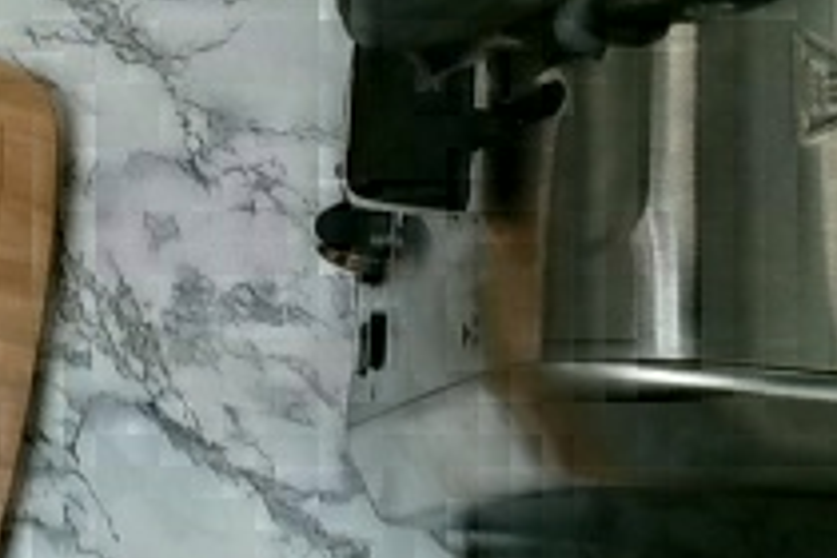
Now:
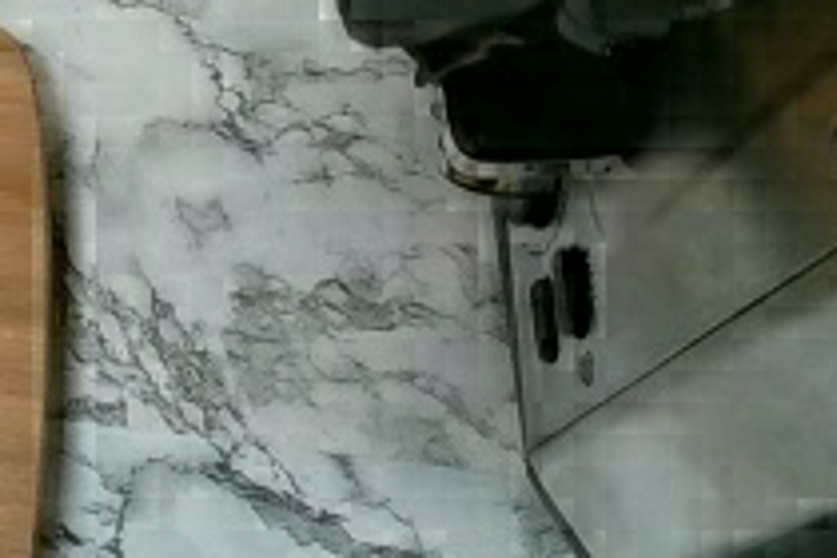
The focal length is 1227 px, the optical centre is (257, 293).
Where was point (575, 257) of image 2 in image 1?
[379, 321]
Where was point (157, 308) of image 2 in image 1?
[121, 289]
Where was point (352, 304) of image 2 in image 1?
[255, 303]
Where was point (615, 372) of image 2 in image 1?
[388, 397]
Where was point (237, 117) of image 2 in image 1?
[196, 157]
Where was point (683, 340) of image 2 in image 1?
[411, 400]
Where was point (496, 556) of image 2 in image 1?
[323, 487]
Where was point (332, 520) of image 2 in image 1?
[219, 449]
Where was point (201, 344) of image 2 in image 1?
[147, 318]
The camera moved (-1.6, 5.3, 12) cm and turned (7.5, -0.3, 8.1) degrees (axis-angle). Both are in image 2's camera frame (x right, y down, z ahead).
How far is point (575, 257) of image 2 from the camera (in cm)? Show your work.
Same point in image 1: (379, 321)
Lens distortion: small
Without the rotation = (379, 321) rotated by (-7.5, 0.3, -8.1) degrees = (401, 464)
Shift in y = 464 - 257 = 207 px
Pixels from centre = 464 - 293 = 171 px
Depth = (focal length × move down - pixels from centre × move ahead) / shift = (1227 × 5.3 - 171 × 12) / 207 = (6503.1 - 2052) / 207 = 4451.1 / 207 = 21.5 cm
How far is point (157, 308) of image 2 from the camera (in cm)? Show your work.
Same point in image 1: (121, 289)
Lens distortion: small
Without the rotation = (121, 289) rotated by (-7.5, 0.3, -8.1) degrees = (138, 469)
Shift in y = 469 - 308 = 161 px
Pixels from centre = 469 - 293 = 176 px
Depth = (focal length × move down - pixels from centre × move ahead) / shift = (1227 × 5.3 - 176 × 12) / 161 = (6503.1 - 2112) / 161 = 4391.1 / 161 = 27.3 cm
